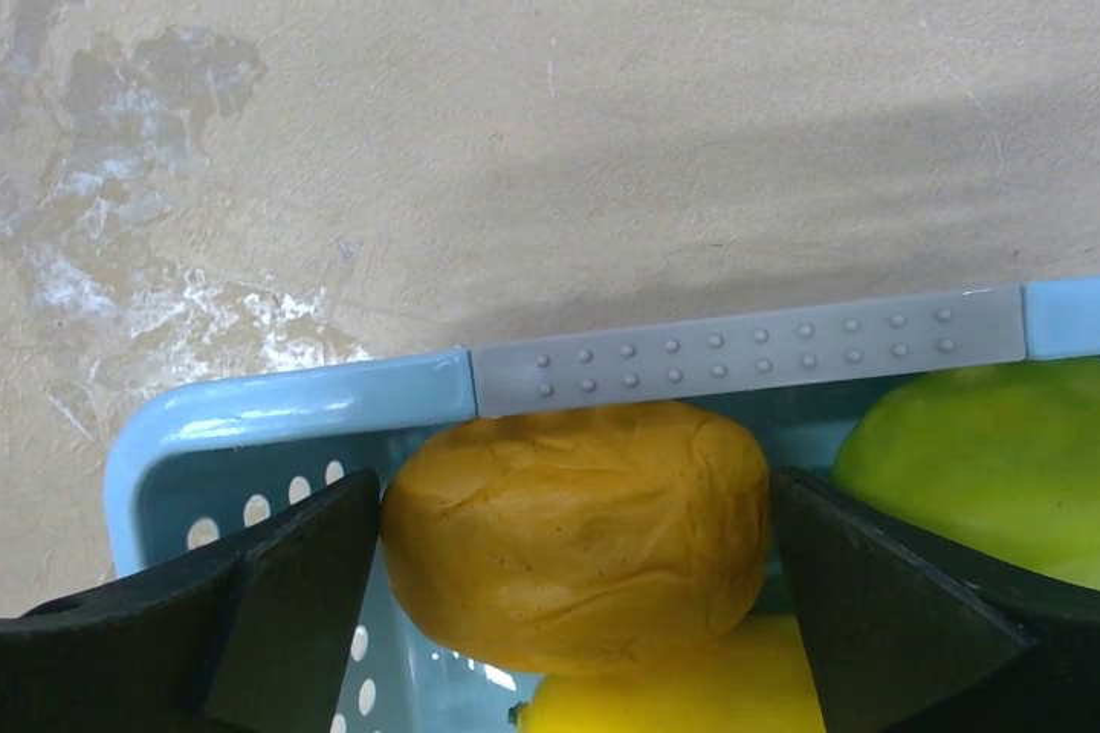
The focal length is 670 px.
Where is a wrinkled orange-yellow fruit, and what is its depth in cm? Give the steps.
Location: (578, 518)
Opposite edges: (385, 563), (768, 522)
Size in the image = √((768 − 385)² + (563 − 522)²) = 385 px
Actual size ≈ 8.3 cm
Distance from the camera = focal length × actual size ÷ size in the image = 670 × 8.3 ÷ 385 = 14.4 cm
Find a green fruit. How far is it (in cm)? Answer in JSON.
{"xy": [1045, 458], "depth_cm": 11.3}
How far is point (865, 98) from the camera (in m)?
0.17
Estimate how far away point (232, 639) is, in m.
0.09
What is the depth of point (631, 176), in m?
0.18
